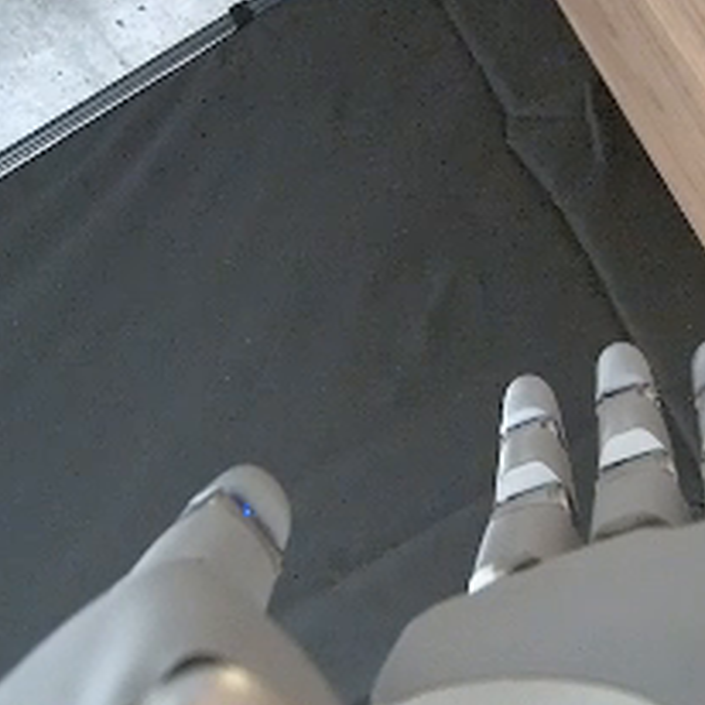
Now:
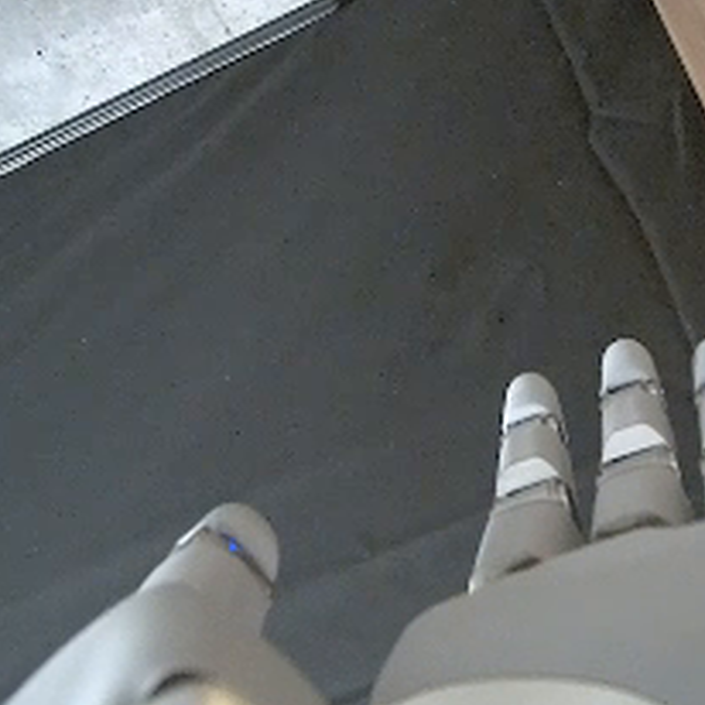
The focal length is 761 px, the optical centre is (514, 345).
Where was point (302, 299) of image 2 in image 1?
[240, 331]
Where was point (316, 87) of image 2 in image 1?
[226, 112]
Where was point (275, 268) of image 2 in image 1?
[208, 303]
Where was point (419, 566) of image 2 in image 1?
[391, 583]
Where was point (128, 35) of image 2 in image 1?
[18, 78]
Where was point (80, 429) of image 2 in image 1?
[25, 494]
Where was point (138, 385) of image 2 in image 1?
[81, 440]
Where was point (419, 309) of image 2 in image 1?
[360, 327]
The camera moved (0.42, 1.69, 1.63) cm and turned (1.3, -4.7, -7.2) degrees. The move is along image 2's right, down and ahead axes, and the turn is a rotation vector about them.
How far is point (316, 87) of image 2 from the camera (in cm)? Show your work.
Same point in image 1: (226, 112)
Lens distortion: small, but non-square pixels can throw off triangulation
Depth by eye ≈ 90.3 cm
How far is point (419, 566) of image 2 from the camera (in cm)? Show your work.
Same point in image 1: (391, 583)
Lens distortion: small, but non-square pixels can throw off triangulation
Depth by eye ≈ 57.2 cm
